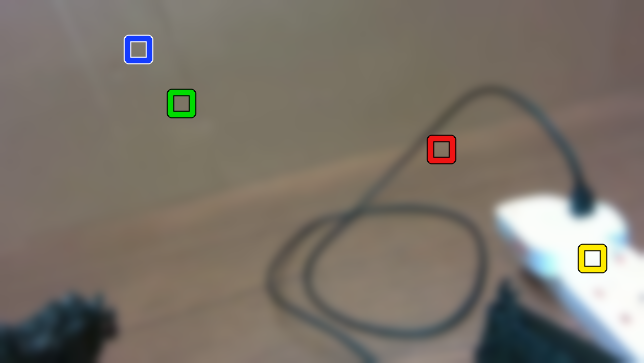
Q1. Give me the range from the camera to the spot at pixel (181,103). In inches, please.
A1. Approximately 23.3 in.

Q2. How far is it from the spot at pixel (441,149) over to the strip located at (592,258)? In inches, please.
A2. Around 11.7 in.

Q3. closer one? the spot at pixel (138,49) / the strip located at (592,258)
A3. The strip located at (592,258) is closer to the camera.

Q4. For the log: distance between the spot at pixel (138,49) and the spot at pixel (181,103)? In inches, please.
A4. Somewhere around 3.8 in.

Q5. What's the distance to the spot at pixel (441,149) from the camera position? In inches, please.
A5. About 22.6 in.

